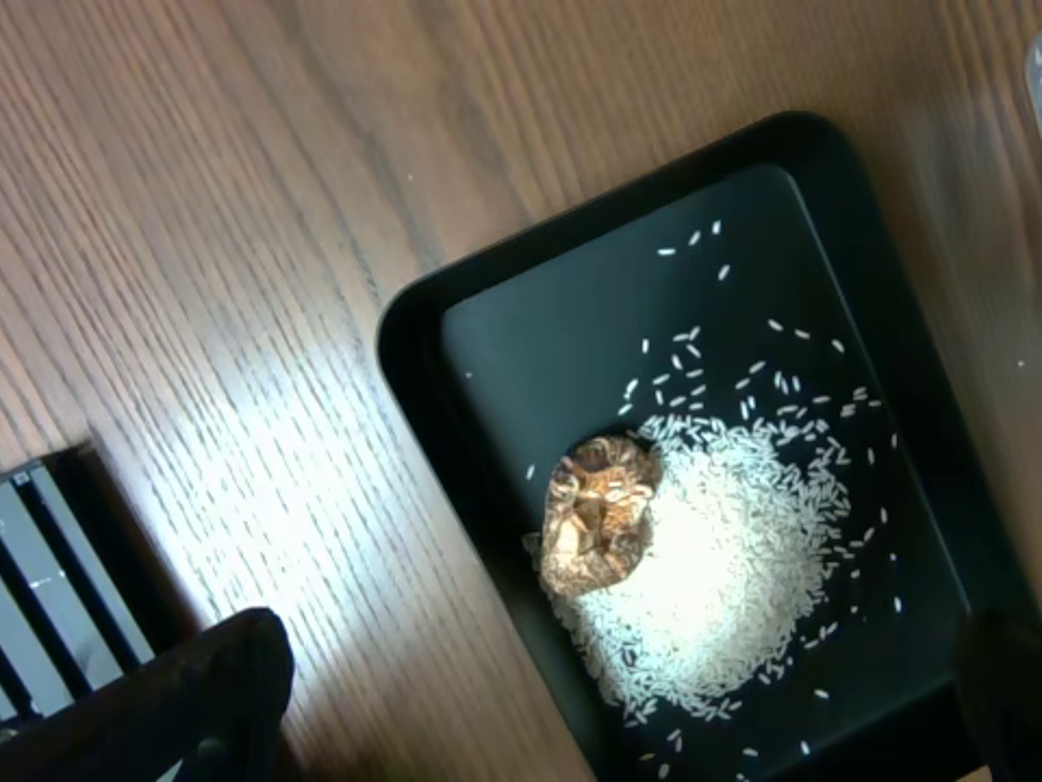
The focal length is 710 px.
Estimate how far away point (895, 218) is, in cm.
30.1
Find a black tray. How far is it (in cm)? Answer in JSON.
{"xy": [515, 333], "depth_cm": 28.5}
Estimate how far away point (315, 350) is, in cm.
28.0
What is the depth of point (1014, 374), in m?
0.314
